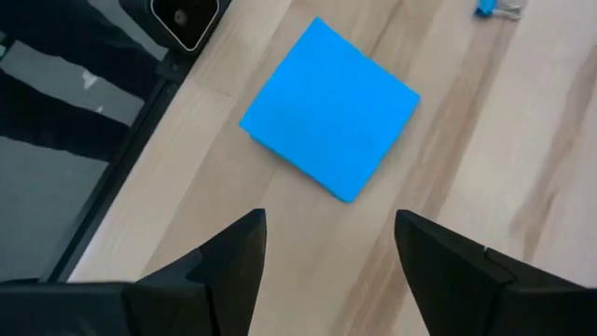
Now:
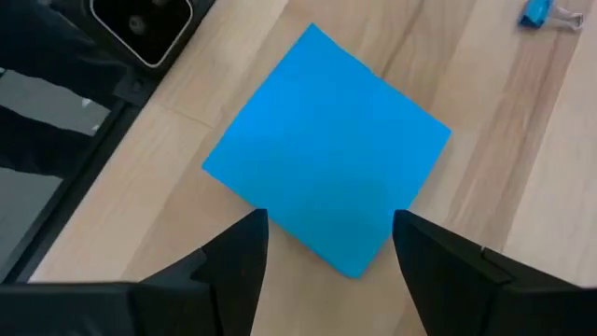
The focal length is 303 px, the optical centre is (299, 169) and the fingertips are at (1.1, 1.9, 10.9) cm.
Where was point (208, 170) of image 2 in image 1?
[244, 127]
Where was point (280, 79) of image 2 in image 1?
[295, 61]
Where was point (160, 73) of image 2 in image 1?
[194, 56]
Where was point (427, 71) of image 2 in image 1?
[404, 53]
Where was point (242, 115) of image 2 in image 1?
[269, 86]
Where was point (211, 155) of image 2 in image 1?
[245, 116]
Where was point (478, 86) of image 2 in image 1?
[442, 63]
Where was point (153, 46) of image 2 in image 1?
[190, 34]
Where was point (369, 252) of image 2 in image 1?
[359, 183]
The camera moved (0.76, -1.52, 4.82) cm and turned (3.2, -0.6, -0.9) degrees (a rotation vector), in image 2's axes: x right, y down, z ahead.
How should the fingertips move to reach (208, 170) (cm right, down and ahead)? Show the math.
In image 1: (244, 127)
Lens distortion: small
Corrected for the turn = (244, 127) rotated by (-3.2, 0.6, 0.9) degrees = (248, 143)
Parallax in x = 248 - 208 = 40 px
Pixels from centre = 248 - 299 = -51 px
Depth = (focal length * move right - pixels from centre * move ahead) / parallax = (303 * 0.76 - (-51) * 4.82) / 40 = (230.28 - (-245.82)) / 40 = 476.1 / 40 = 11.9 cm
Right of the camera = (x - centre x) * depth / focal length = (208 - 299) * 11.9 / 303 = -3.6 cm
Down from the camera = (y - centre y) * depth / focal length = (170 - 169) * 11.9 / 303 = 0.0 cm
From the fingertips = (right, down, depth) - fingertips = (-3.6, 0.0, 11.9) - (1.1, 1.9, 10.9) = (-4.7, -1.9, 1.0) cm
Would the fingertips close on that exact spot? no
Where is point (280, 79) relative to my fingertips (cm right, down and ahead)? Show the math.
In image 1: (295, 61)
Lens distortion: small
Corrected for the turn = (295, 61) rotated by (-3.2, 0.6, 0.9) degrees = (300, 80)
Parallax in x = 300 - 280 = 20 px
Pixels from centre = 300 - 299 = 1 px
Depth = (focal length * move right - pixels from centre * move ahead) / parallax = (303 * 0.76 - 1 * 4.82) / 20 = (230.28 - 4.82) / 20 = 225.46 / 20 = 11.3 cm
Right of the camera = (x - centre x) * depth / focal length = (280 - 299) * 11.3 / 303 = -0.7 cm
Down from the camera = (y - centre y) * depth / focal length = (79 - 169) * 11.3 / 303 = -3.4 cm
From the fingertips = (right, down, depth) - fingertips = (-0.7, -3.4, 11.3) - (1.1, 1.9, 10.9) = (-1.8, -5.3, 0.4) cm
Would the fingertips close on that exact spot? no
